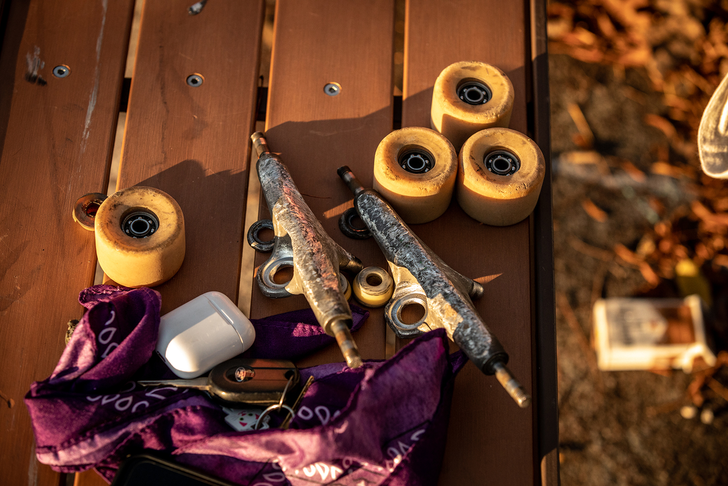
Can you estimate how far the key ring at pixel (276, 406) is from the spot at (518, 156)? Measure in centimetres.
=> 22.0cm
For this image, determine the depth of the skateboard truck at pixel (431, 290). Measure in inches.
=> 22.0in
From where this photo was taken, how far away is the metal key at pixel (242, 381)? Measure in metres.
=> 0.536m
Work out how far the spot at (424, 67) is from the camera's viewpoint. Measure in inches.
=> 27.0in
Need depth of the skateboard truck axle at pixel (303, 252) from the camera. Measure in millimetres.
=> 561mm
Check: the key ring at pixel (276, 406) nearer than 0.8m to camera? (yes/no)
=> yes
